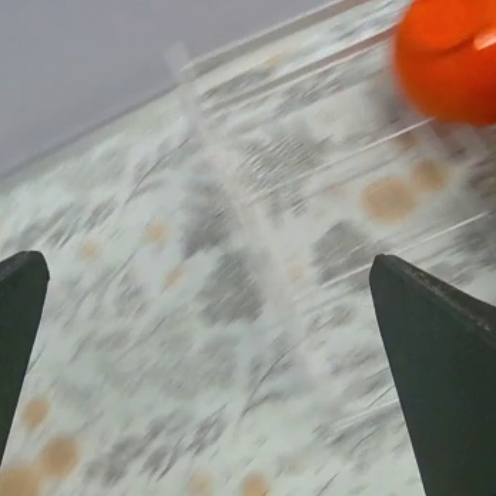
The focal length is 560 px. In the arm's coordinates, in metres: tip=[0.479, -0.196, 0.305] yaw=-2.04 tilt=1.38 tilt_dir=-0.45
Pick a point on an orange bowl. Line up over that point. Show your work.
Orange bowl: at (475, 47)
Going straight down, the gripper lands at: (268, 415)
Error right in the picture ≈ 0.155 m
Error up in the picture ≈ 0.212 m
Picture right, in the arm's axes = (cos(yaw), sin(yaw)) = (cos(-2.04), sin(-2.04)) = (-0.452, -0.892)
Picture up, in the arm's axes = (-sin(yaw), cos(yaw)) = (0.892, -0.452)
Move = error right * picture right + error up * picture up = 0.155 * (-0.452, -0.892) + 0.212 * (0.892, -0.452) = (0.119, -0.234) m
Target = tip + move = (0.479, -0.196) + (0.119, -0.234) = (0.598, -0.430) m
Distance to move = sqrt(0.119^2 + (-0.234)^2) = 0.263 m
Lined up before the move (within 0.02 m)? 0.263 >= 0.02, so no
